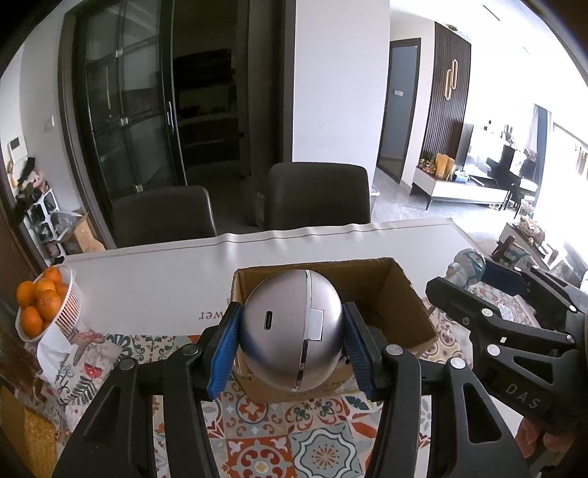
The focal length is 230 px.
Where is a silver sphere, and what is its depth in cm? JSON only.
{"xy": [290, 339], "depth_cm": 9.3}
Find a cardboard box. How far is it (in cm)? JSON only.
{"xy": [388, 304], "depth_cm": 33.3}
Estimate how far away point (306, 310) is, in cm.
10.0
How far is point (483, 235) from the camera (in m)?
1.971
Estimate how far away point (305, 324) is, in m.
0.097
